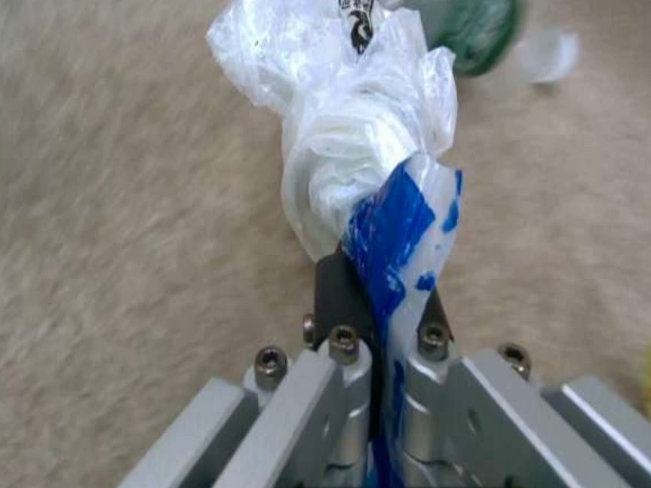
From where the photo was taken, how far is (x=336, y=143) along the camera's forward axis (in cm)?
14.0

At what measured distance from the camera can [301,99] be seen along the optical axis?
158mm

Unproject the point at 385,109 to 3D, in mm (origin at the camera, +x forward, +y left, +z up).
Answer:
(140, -23, 38)

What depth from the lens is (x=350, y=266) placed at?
129 millimetres

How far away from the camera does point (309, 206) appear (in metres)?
0.153

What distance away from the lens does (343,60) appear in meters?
0.159

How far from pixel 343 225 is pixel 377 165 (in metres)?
0.021

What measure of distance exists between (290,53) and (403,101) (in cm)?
5.4

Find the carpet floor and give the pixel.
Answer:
(105,204)

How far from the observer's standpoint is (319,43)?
16.2 centimetres

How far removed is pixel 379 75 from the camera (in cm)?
14.9

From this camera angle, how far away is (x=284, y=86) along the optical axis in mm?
161

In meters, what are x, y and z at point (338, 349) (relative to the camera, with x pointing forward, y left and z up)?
(0.094, -0.003, -0.021)
